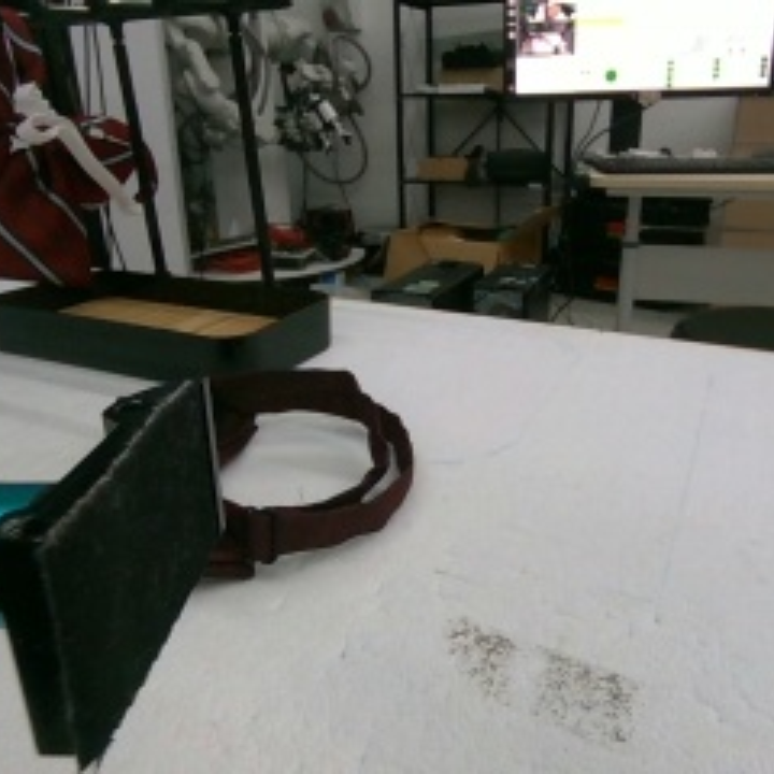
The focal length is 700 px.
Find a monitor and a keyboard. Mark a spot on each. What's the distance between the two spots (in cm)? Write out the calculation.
Monitor: at (588, 46), depth ≈ 161.5 cm
Keyboard: at (617, 166), depth ≈ 144.2 cm
Difference across the image ≈ 33.4 cm
Depth difference = 161.5 - 144.2 = 17.3 cm
Straight-line distance = √(difference across the image² + depth difference²) = √(33.4² + 17.3²) = 37.6 cm
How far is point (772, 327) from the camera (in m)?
1.20
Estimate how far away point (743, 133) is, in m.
2.27
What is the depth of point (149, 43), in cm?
235.8
